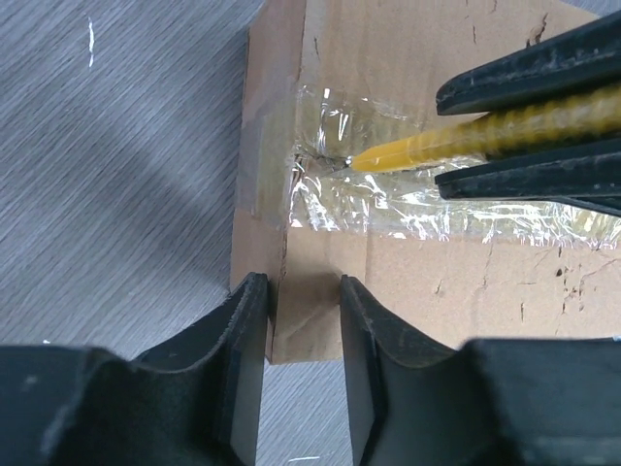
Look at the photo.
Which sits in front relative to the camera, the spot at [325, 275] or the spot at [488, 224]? Out of the spot at [325, 275] and the spot at [488, 224], closest to the camera is the spot at [325, 275].
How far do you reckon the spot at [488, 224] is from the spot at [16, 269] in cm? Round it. The distance of the spot at [488, 224] from the spot at [16, 269] is about 24 cm.
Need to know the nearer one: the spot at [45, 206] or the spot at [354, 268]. Of the two, the spot at [45, 206] and the spot at [354, 268], the one nearest the camera is the spot at [354, 268].
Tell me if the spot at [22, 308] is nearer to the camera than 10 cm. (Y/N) N
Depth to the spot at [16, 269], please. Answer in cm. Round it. The photo places the spot at [16, 269] at a depth of 20 cm.
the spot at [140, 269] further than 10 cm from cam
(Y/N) Y
